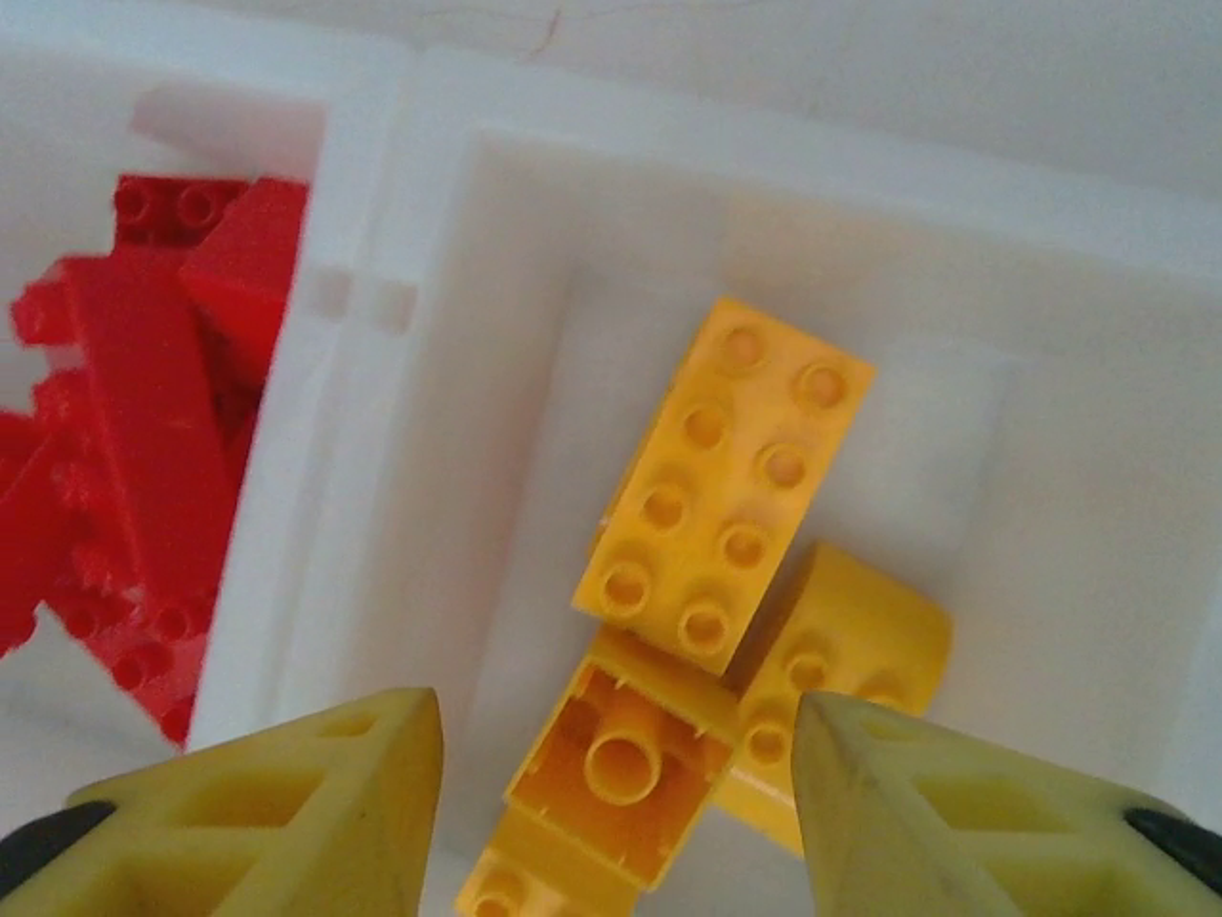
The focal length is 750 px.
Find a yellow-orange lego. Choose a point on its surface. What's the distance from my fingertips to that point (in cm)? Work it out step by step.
Where the fingertips would meet: at (618, 727), depth ≈ 9.4 cm
Yellow-orange lego: at (697, 526), depth ≈ 13.7 cm
Forward = object depth − fingertip depth = 13.7 − 9.4 = 4.3 cm
Right of the fingertips ≈ 1.5 cm
Down from the fingertips ≈ -2.1 cm
Distance = √(forward² + right² + down²) = √(4.3² + 1.5² + (-2.1)²) = 5.0 cm
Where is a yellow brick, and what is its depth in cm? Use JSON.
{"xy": [860, 635], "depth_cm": 14.8}
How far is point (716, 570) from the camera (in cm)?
13.5
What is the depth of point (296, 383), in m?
0.10
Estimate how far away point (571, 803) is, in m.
0.13
